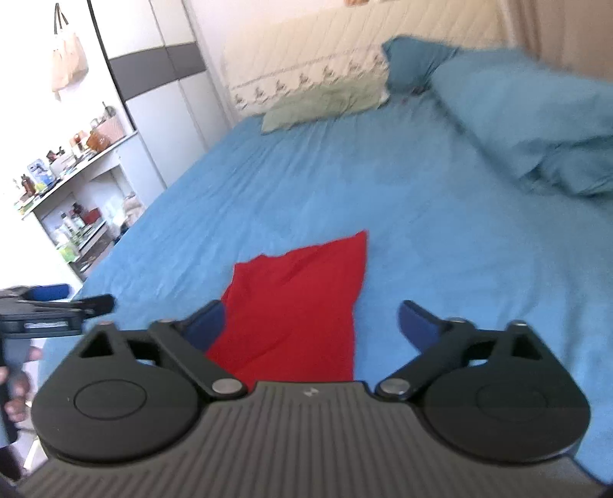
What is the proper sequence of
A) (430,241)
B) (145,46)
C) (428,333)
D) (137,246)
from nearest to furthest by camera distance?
(428,333) < (430,241) < (137,246) < (145,46)

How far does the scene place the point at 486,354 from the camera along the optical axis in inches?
2.88

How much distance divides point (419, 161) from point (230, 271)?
1.885 ft

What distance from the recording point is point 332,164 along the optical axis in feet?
2.905

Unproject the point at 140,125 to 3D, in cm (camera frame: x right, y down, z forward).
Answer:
(-85.3, -59.1, 113.7)

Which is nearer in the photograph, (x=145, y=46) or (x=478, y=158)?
(x=478, y=158)

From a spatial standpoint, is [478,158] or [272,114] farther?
[272,114]

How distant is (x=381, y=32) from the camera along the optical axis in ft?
3.883

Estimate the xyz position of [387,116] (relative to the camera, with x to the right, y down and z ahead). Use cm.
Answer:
(33.4, -57.5, 115.1)

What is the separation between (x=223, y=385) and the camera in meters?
0.058

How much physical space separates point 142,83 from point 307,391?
166.5 centimetres

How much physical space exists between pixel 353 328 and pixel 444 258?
0.643 feet

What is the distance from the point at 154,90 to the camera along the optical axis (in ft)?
3.999

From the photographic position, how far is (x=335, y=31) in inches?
49.04

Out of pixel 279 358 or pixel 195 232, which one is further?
pixel 195 232

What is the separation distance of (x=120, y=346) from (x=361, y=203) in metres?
0.617

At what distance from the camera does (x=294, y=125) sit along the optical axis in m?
1.330

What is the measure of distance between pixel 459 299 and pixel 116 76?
160.2 centimetres

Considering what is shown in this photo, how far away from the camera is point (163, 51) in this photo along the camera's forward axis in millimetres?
1258

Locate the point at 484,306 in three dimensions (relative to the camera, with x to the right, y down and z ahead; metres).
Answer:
(0.234, 0.083, 0.333)

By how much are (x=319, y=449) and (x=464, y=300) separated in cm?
37.8

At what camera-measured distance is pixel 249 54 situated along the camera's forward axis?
56.64 inches

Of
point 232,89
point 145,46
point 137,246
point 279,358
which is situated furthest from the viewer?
point 232,89
